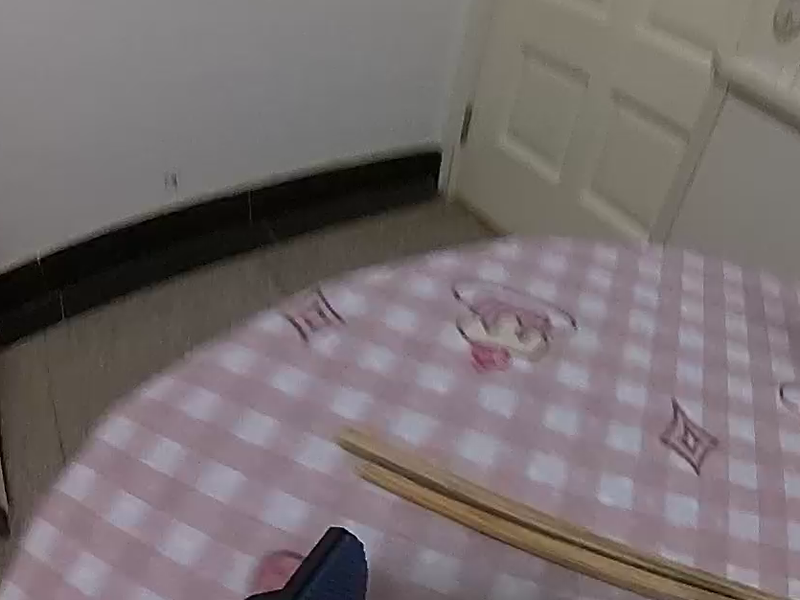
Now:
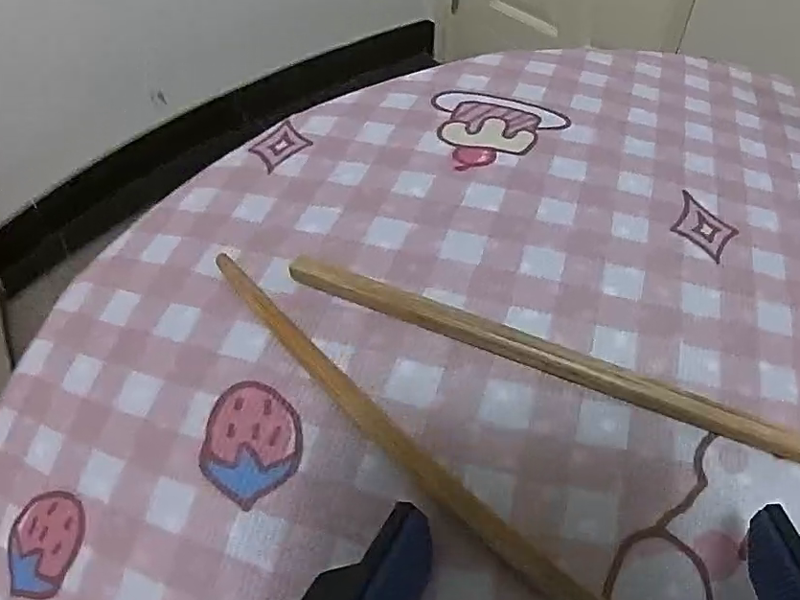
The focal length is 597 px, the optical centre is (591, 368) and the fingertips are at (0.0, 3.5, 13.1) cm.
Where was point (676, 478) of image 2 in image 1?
out of view
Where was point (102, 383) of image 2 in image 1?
[147, 525]
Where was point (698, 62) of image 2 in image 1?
[695, 260]
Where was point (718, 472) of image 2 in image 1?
out of view
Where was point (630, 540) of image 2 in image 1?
out of view
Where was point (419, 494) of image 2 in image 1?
out of view
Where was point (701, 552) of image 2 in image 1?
out of view
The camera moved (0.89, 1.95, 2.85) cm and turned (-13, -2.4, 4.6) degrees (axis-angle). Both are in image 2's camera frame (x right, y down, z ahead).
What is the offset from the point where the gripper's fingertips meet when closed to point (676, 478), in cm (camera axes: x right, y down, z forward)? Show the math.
Same point in image 1: out of view, so can't triangulate
Estimated depth ≈ 14.0 cm
Right of the camera = (x − centre x) × depth ÷ focal length = (676 − 591) × 14.0 ÷ 597 = 2.0 cm
Down from the camera = (y − centre y) × depth ÷ focal length = (478 − 368) × 14.0 ÷ 597 = 2.6 cm
Offset = (right, down, depth) − fingertips = (2.0, 2.6, 14.0) − (0.0, 3.5, 13.1) = (2.0, -0.9, 0.9) cm
Between the fingers? maybe
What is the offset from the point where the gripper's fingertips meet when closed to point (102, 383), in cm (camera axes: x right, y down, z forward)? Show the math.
Same point in image 1: (147, 525)
Lens distortion: too large to triangulate
Estimated depth ≈ 11.8 cm
Right of the camera ≈ -12.9 cm
Down from the camera ≈ 0.4 cm
Offset = (right, down, depth) − fingertips = (-12.9, 0.4, 11.8) − (0.0, 3.5, 13.1) = (-12.9, -3.1, -1.3) cm
Between the fingers? no
